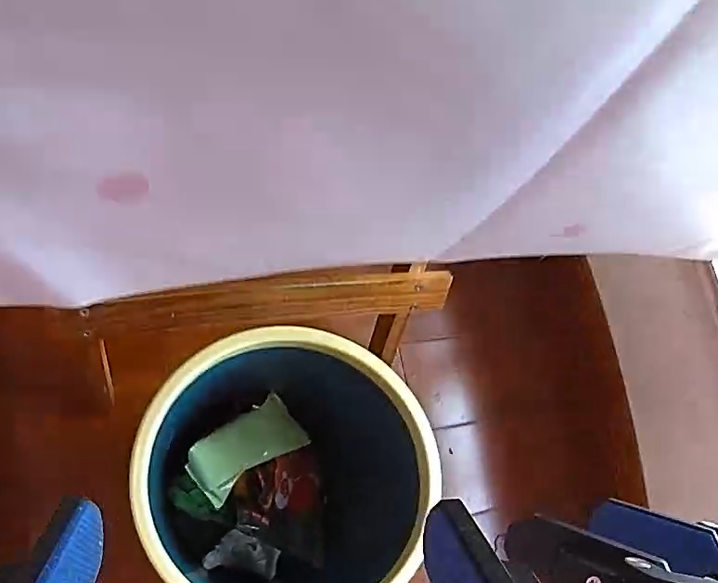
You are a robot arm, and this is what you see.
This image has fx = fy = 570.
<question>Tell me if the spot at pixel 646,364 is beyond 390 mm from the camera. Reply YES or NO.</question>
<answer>YES.</answer>
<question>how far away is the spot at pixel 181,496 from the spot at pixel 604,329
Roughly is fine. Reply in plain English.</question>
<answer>The 3D distance between the spot at pixel 604,329 and the spot at pixel 181,496 comes to 720 mm.</answer>
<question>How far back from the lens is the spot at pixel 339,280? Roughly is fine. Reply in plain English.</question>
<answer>The photo places the spot at pixel 339,280 at a depth of 610 mm.</answer>
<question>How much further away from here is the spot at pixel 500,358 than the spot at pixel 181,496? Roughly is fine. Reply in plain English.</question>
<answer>The offset in depth of the spot at pixel 500,358 relative to the spot at pixel 181,496 is 325 mm.</answer>
